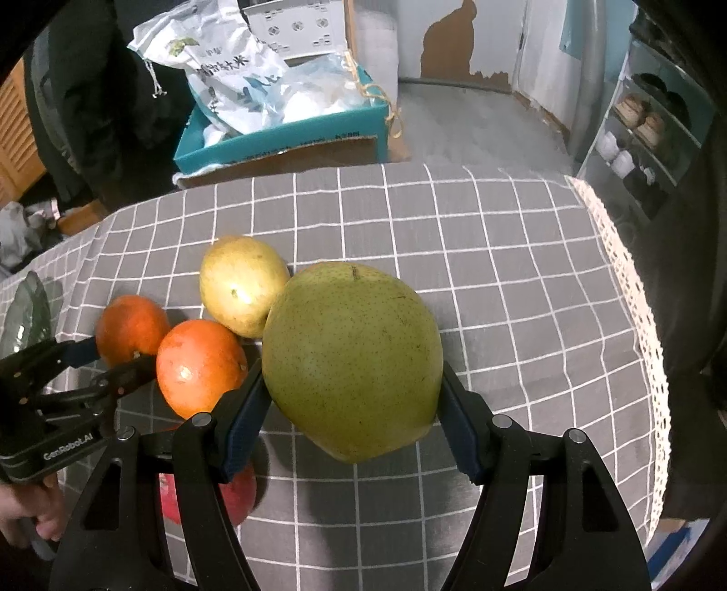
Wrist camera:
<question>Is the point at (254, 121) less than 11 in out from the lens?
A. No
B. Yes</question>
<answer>A</answer>
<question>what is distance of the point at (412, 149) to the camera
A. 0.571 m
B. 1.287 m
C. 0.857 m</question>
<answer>C</answer>
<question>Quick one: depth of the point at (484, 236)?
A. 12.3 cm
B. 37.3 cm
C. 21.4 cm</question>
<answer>C</answer>
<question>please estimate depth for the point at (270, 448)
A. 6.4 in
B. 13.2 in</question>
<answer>A</answer>
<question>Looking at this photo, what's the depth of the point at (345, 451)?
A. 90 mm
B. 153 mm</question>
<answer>A</answer>
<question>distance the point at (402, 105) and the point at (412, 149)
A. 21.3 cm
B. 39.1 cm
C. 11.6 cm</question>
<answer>B</answer>
